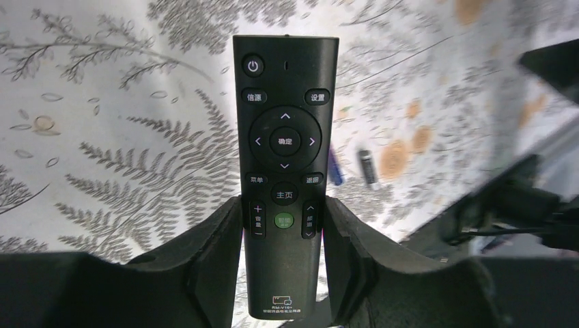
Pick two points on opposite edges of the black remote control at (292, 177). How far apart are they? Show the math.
Real size: about 3.7 cm
Edge pixels: (242, 177), (326, 177)
Apparent size = 326 - 242 = 84 px
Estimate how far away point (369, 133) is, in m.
0.270
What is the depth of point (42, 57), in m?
0.144
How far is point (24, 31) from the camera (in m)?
0.139
